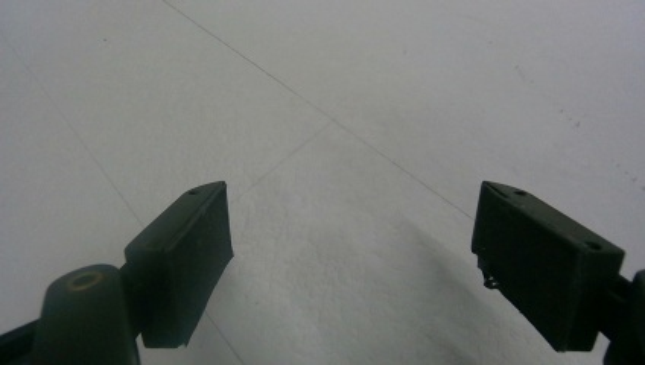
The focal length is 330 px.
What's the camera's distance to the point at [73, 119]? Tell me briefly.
Somewhere near 0.171 m.
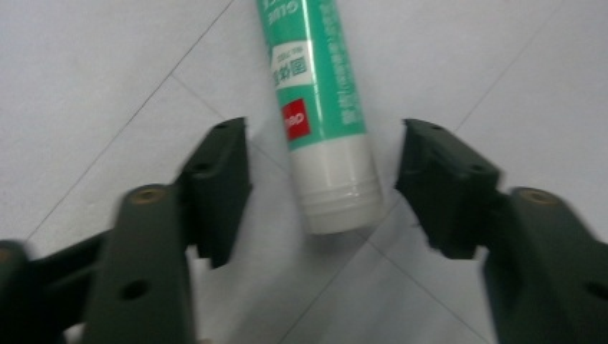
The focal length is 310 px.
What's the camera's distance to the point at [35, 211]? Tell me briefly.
Somewhere near 0.110 m.
